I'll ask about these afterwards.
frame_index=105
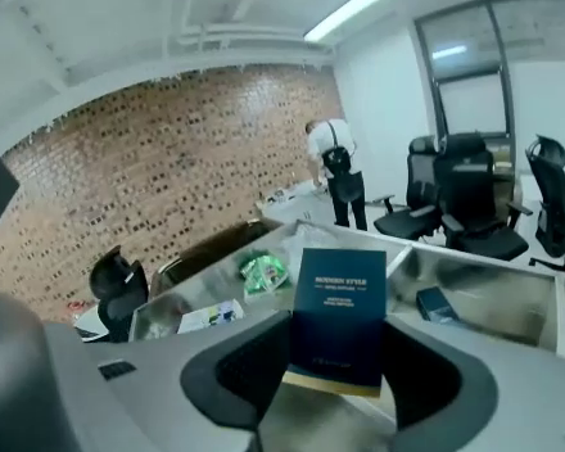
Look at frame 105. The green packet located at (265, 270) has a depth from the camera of 43 centimetres.
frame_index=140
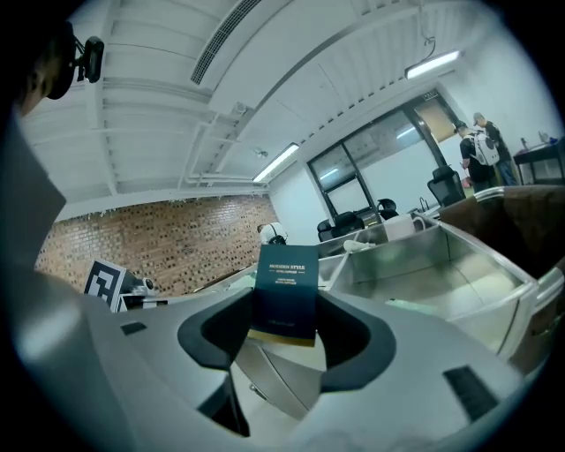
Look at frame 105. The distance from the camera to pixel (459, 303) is 20 centimetres.
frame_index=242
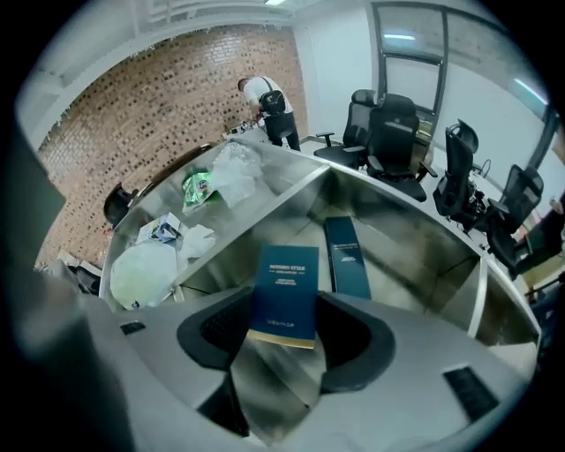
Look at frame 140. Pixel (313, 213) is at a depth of 299 centimetres.
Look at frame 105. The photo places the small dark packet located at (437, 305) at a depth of 19 centimetres.
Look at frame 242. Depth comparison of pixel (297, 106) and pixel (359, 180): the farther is pixel (297, 106).
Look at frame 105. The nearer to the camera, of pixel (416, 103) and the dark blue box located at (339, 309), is the dark blue box located at (339, 309).
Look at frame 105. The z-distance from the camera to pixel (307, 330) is 10 centimetres.
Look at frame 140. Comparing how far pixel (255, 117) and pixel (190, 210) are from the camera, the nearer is pixel (255, 117).
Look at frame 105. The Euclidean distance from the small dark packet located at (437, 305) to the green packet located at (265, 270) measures 34 centimetres.
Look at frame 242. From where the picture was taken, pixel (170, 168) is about 46 centimetres away.
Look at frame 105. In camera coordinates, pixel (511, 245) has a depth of 67 centimetres.
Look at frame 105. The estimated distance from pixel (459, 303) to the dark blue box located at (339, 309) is 26 centimetres.
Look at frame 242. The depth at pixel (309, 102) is 203 centimetres.
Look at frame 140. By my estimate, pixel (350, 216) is 172 centimetres from the camera.
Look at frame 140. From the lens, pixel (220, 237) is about 241 centimetres away.
